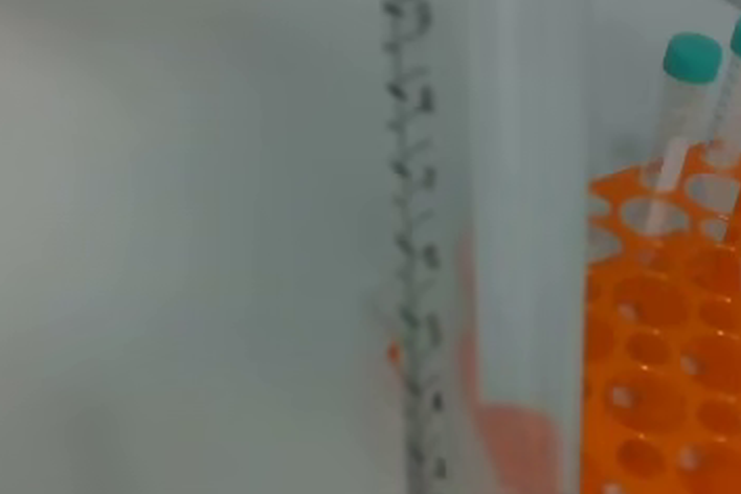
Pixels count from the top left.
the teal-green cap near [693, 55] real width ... 2 cm
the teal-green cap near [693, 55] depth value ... 46 cm
